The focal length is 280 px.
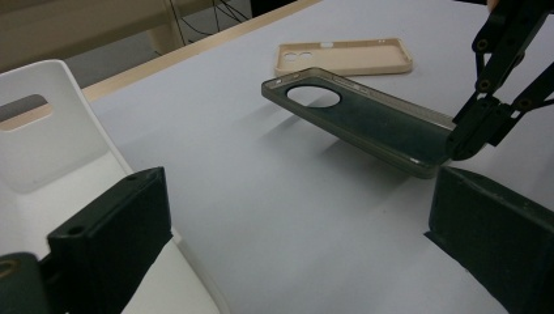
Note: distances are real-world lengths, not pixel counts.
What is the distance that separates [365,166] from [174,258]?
0.556 feet

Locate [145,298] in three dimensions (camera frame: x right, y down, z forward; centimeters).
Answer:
(-8.6, 9.3, 18.5)

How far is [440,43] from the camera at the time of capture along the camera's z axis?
1.275 ft

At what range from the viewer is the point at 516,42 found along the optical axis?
0.149 m

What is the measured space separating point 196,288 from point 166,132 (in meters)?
0.177

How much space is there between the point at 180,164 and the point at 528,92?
0.259 m

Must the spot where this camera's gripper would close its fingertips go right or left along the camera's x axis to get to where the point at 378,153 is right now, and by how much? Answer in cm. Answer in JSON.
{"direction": "right", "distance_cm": 6.1}

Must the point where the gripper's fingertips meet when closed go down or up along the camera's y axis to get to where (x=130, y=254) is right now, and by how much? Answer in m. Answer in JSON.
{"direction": "down", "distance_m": 0.017}

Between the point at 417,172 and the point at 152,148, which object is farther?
the point at 152,148

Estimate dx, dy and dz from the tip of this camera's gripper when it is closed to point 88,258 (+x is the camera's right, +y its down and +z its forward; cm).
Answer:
(-4.8, 1.3, -5.6)

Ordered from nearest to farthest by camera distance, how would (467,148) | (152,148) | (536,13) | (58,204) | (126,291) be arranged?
(126,291)
(536,13)
(467,148)
(58,204)
(152,148)

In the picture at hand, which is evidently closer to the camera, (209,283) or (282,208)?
(209,283)

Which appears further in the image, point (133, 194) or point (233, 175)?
point (233, 175)

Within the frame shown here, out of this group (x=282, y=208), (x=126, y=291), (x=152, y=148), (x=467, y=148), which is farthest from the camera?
(x=152, y=148)

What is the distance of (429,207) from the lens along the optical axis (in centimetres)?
21.3

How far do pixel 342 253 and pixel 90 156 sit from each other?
25.5cm

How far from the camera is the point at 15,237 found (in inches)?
8.82

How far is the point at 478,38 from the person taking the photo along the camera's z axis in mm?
158

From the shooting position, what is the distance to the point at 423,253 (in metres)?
0.189

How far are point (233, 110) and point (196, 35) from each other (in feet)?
6.701

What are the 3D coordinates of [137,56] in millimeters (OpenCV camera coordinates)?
(-1016, -733, 2063)

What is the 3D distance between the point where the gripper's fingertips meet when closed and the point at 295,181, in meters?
0.129

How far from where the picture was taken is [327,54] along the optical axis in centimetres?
39.4

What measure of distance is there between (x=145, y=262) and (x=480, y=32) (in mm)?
196

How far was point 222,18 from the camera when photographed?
202.5 centimetres

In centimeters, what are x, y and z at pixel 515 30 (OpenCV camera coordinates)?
(12.5, -6.6, 14.7)

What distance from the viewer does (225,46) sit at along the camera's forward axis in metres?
0.449
